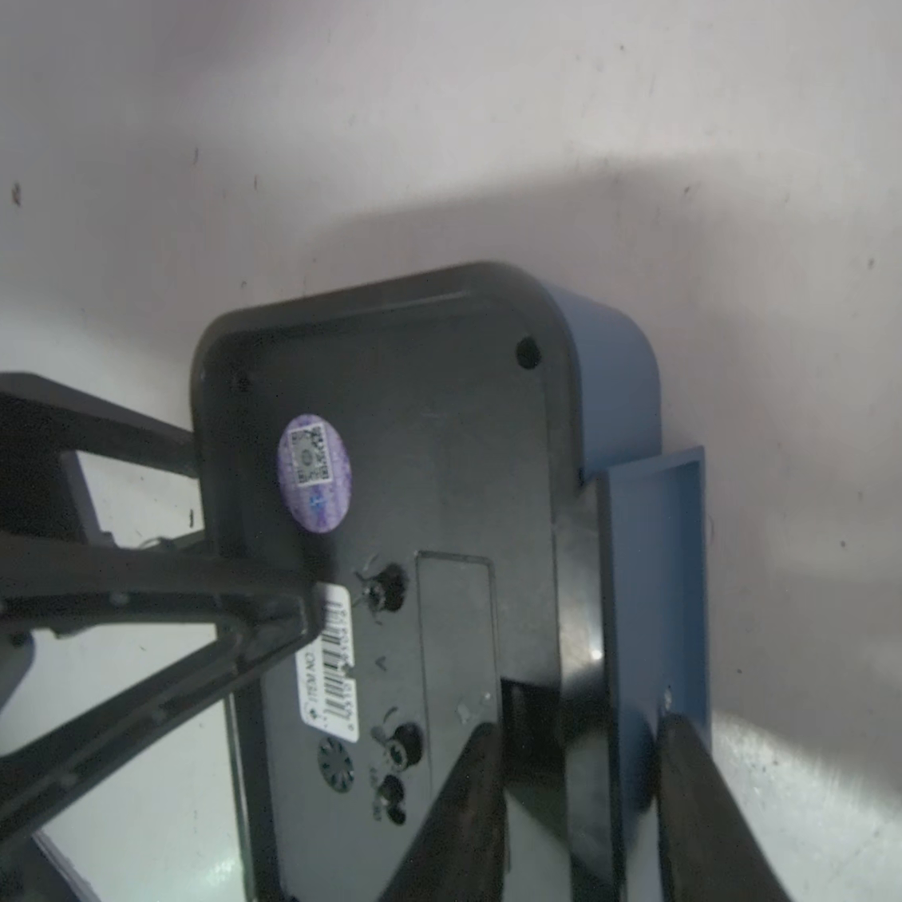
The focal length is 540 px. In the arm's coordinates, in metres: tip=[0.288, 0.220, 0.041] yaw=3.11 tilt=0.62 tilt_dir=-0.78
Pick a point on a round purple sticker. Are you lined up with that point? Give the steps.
Round purple sticker: at (316, 476)
Where the gripper would land if lowered vertically: (528, 742)
Error right in the picture: about -0.049 m
Error up in the picture: about 0.041 m
Picture right, in the arm's axes = (cos(yaw), sin(yaw)) = (cos(3.11), sin(3.11)) = (-1.000, 0.032)
Picture up, in the arm's axes = (-sin(yaw), cos(yaw)) = (-0.032, -1.000)
Move = error right * picture right + error up * picture up = -0.049 * (-1.000, 0.032) + 0.041 * (-0.032, -1.000) = (0.048, -0.043) m
New position = tip + move = (0.288, 0.220) + (0.048, -0.043) = (0.336, 0.177) m
Length of the move = sqrt(0.048^2 + (-0.043)^2) = 0.064 m
Lined up (within 0.02 m)? 0.064 >= 0.02, so no
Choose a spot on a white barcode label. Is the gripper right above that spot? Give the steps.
White barcode label: at (335, 674)
Where the gripper would land if lowered vertically: (528, 742)
Error right in the picture: about -0.046 m
Error up in the picture: about 0.001 m
Picture right, in the arm's axes = (cos(yaw), sin(yaw)) = (cos(3.11), sin(3.11)) = (-1.000, 0.032)
Picture up, in the arm's axes = (-sin(yaw), cos(yaw)) = (-0.032, -1.000)
Move = error right * picture right + error up * picture up = -0.046 * (-1.000, 0.032) + 0.001 * (-0.032, -1.000) = (0.046, -0.002) m
New position = tip + move = (0.288, 0.220) + (0.046, -0.002) = (0.334, 0.218) m
Length of the move = sqrt(0.046^2 + (-0.002)^2) = 0.046 m
Lined up (within 0.02 m)? 0.046 >= 0.02, so no
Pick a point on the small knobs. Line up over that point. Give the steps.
Small knobs: at (404, 743)
Where the gripper would land if lowered vertically: (528, 742)
Error right in the picture: about -0.025 m
Error up in the picture: about -0.006 m
Picture right, in the arm's axes = (cos(yaw), sin(yaw)) = (cos(3.11), sin(3.11)) = (-1.000, 0.032)
Picture up, in the arm's axes = (-sin(yaw), cos(yaw)) = (-0.032, -1.000)
Move = error right * picture right + error up * picture up = -0.025 * (-1.000, 0.032) + (-0.006) * (-0.032, -1.000) = (0.025, 0.005) m
New position = tip + move = (0.288, 0.220) + (0.025, 0.005) = (0.313, 0.225) m
Length of the move = sqrt(0.025^2 + 0.005^2) = 0.025 m
Lined up already (within 0.02 m)? 0.025 >= 0.02, so no
